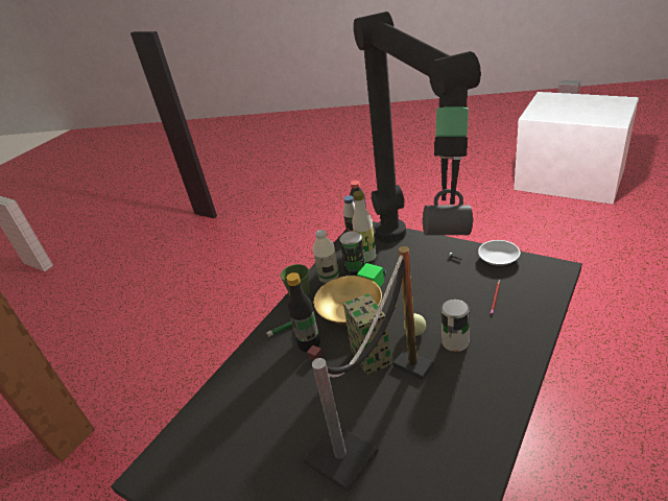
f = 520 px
closer: pixel (x=643, y=477) or the mug at (x=447, y=217): mug at (x=447, y=217)
depth to the bottle at (x=363, y=225) (feet): 5.1
deeper of pixel (x=594, y=482) and the bowl at (x=341, y=293): pixel (x=594, y=482)
distance camera to the can at (x=352, y=252) (feet): 5.1
pixel (x=371, y=223) distance to camera (feet): 5.2
pixel (x=368, y=284) camera range (feet): 4.9
